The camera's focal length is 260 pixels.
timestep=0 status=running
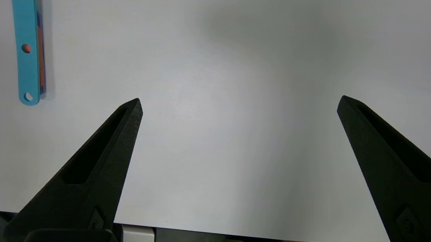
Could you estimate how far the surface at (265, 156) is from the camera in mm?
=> Looks like 303 millimetres.
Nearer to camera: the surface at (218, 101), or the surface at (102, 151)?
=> The surface at (102, 151) is closer to the camera.
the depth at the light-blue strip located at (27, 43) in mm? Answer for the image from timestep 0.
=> 254 millimetres or so.
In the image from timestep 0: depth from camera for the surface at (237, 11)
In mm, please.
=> 254 millimetres or so.
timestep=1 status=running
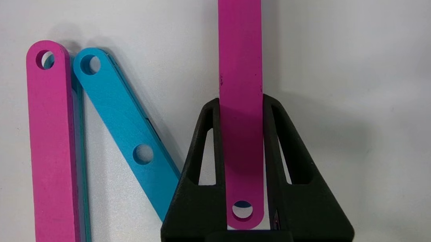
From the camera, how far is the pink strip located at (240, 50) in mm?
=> Maybe 113 millimetres.
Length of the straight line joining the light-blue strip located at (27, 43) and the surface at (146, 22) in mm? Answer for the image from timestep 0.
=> About 119 millimetres apart.
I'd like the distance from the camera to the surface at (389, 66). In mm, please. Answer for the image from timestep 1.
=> 123 millimetres from the camera.
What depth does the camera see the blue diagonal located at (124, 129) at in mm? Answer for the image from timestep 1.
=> Around 125 millimetres.
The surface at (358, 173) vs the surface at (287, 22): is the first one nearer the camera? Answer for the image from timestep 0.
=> nope
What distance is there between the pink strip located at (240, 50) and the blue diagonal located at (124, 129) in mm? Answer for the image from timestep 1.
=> 66 millimetres
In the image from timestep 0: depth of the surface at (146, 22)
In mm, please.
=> 258 millimetres, roughly.
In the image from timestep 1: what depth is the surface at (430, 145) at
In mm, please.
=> Somewhere near 122 millimetres.
